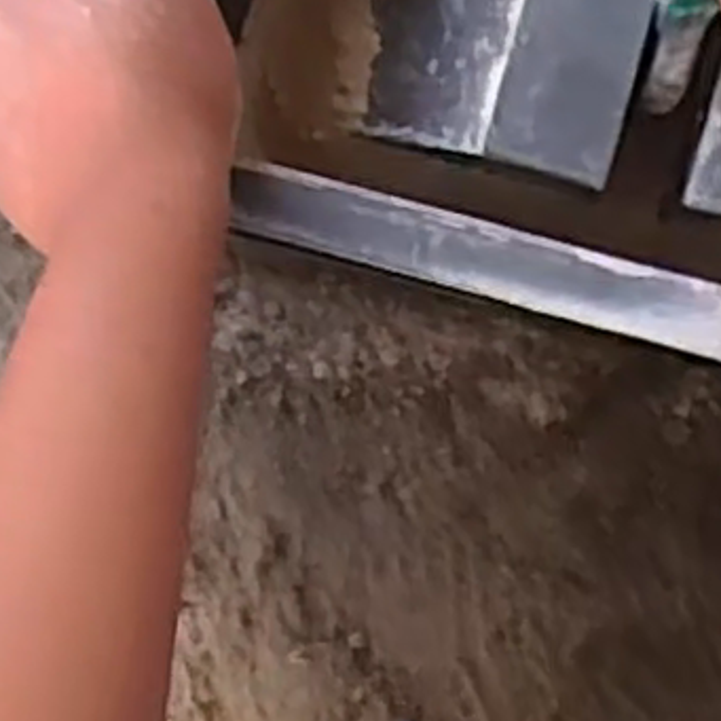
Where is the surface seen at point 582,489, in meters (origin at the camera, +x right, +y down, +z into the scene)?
(0.085, 0.049, 0.554)

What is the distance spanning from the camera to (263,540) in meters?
0.58

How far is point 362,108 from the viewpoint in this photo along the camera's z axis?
0.51 metres

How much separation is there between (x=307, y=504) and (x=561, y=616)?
0.355 ft

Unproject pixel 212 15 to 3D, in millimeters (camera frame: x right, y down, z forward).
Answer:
(-45, -104, 429)

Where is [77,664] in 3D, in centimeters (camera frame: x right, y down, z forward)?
(-5.9, 6.3, 30.1)

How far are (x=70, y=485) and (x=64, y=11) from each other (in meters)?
0.16

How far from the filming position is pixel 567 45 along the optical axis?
1.437 ft

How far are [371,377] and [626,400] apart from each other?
10.0 centimetres

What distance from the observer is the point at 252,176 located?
1.481 ft

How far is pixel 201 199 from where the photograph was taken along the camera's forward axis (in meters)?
0.41

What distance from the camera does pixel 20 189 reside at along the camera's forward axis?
0.44 meters

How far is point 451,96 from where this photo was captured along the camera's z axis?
47.7 cm

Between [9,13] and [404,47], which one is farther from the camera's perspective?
[404,47]

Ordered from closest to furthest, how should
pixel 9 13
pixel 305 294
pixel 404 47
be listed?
pixel 9 13 < pixel 404 47 < pixel 305 294

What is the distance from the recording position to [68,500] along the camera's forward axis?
1.077 feet

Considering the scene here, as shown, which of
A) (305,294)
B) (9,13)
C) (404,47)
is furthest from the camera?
(305,294)

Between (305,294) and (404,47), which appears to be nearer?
(404,47)

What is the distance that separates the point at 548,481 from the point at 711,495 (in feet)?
0.20

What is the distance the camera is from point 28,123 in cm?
43.2

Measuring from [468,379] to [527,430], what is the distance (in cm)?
3.1

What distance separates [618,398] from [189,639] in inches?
7.83
